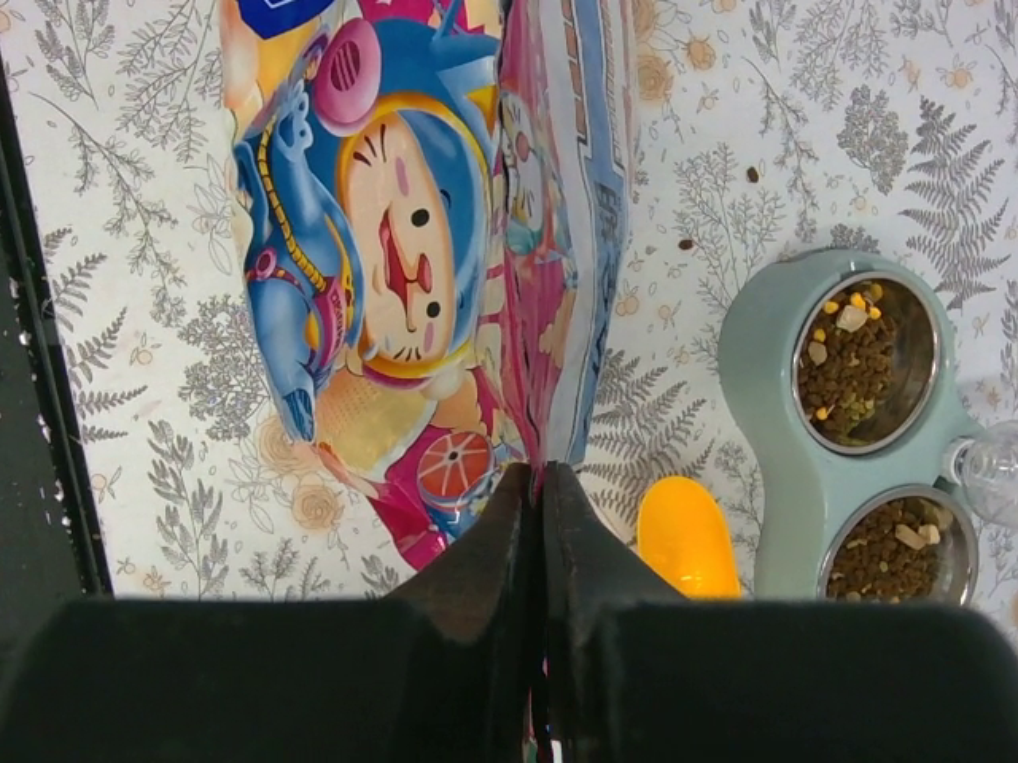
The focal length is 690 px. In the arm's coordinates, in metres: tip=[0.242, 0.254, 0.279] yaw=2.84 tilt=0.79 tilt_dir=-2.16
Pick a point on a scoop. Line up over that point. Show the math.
Scoop: pixel (684, 547)
Where the gripper would land: (506, 443)
Gap right in the picture ≈ 0.158 m
Gap up in the picture ≈ -0.116 m
Picture right, in the arm's axes = (cos(yaw), sin(yaw)) = (cos(2.84), sin(2.84)) = (-0.955, 0.297)
Picture up, in the arm's axes = (-sin(yaw), cos(yaw)) = (-0.297, -0.955)
Move = gap right · picture right + gap up · picture up = 0.158 · (-0.955, 0.297) + (-0.116) · (-0.297, -0.955) = (-0.116, 0.158) m
Target = tip + move = (0.242, 0.254) + (-0.116, 0.158) = (0.126, 0.412) m
Length of the move = √((-0.116)² + 0.158²) = 0.196 m
Lined up already (within 0.02 m)? 0.196 ≥ 0.02, so no
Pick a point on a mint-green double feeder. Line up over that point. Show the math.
Mint-green double feeder: pixel (834, 477)
Where the gripper would land: (506, 443)
Gap right in the picture ≈ 0.260 m
Gap up in the picture ≈ -0.077 m
Picture right, in the arm's axes = (cos(yaw), sin(yaw)) = (cos(2.84), sin(2.84)) = (-0.955, 0.297)
Picture up, in the arm's axes = (-sin(yaw), cos(yaw)) = (-0.297, -0.955)
Move = gap right · picture right + gap up · picture up = 0.260 · (-0.955, 0.297) + (-0.077) · (-0.297, -0.955) = (-0.225, 0.151) m
Target = tip + move = (0.242, 0.254) + (-0.225, 0.151) = (0.017, 0.405) m
Length of the move = √((-0.225)² + 0.151²) = 0.271 m
Lined up already (within 0.02 m)? 0.271 ≥ 0.02, so no
